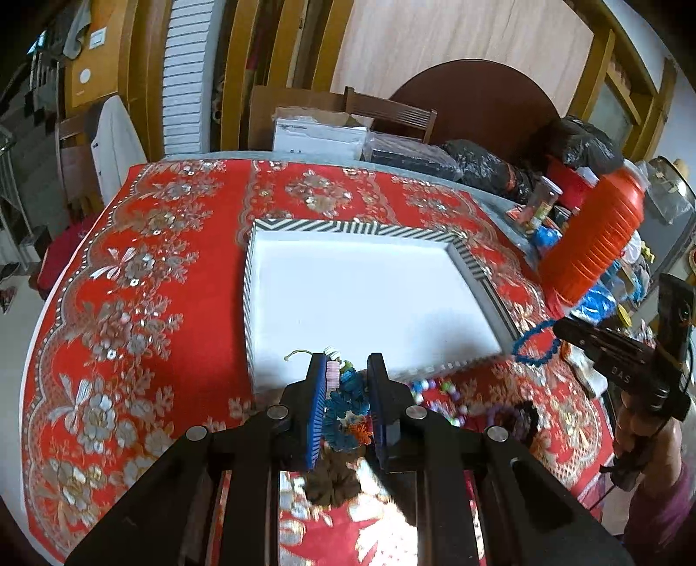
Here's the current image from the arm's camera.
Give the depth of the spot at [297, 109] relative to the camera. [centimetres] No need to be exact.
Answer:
73 centimetres.
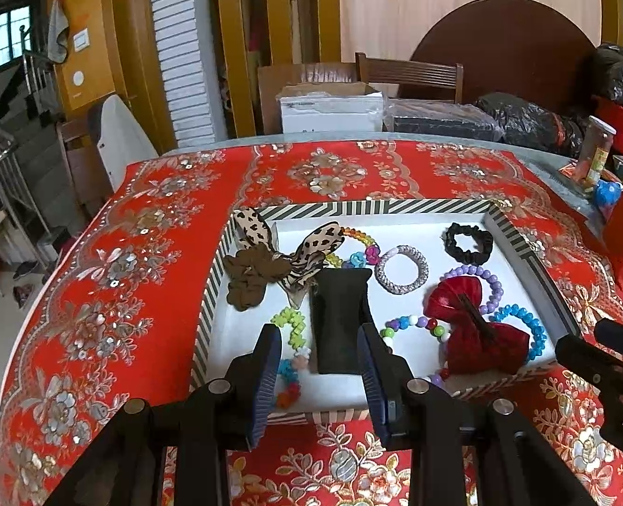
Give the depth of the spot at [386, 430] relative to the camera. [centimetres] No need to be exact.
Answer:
6 centimetres.
